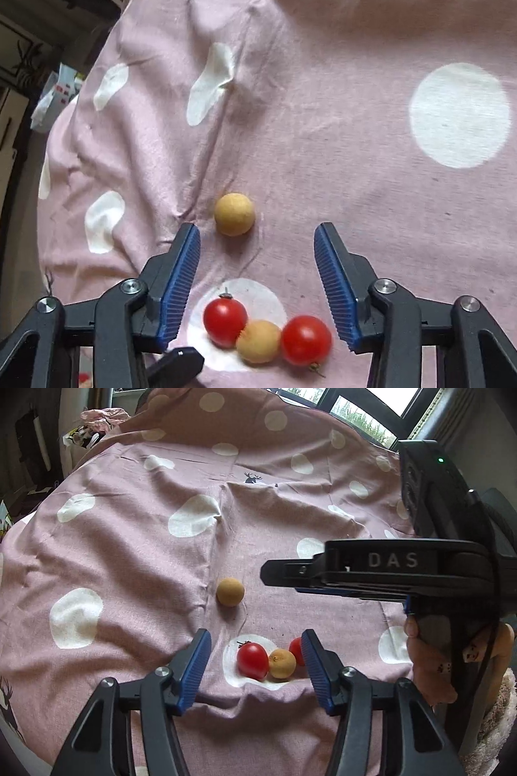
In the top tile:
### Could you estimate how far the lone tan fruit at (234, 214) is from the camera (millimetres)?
Depth: 181 millimetres.

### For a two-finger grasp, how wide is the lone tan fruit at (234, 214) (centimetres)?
About 2.7 centimetres, judging by the image.

